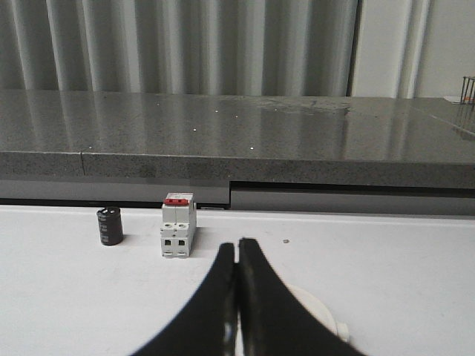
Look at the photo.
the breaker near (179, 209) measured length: 8.3cm
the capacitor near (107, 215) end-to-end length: 5.2cm
